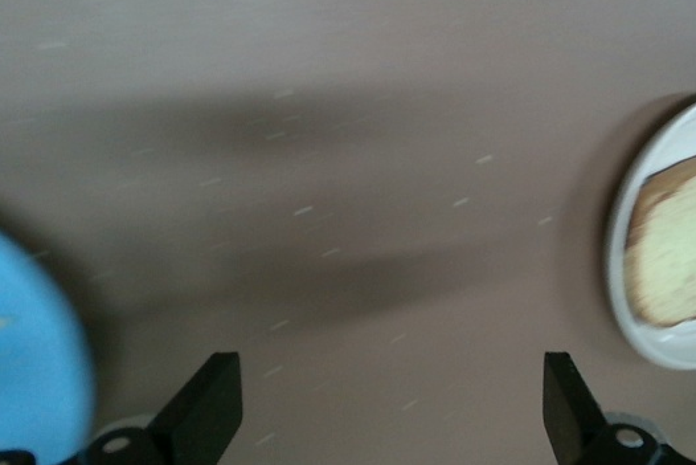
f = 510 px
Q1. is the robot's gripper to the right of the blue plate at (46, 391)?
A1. yep

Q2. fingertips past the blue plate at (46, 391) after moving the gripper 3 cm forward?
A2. nope

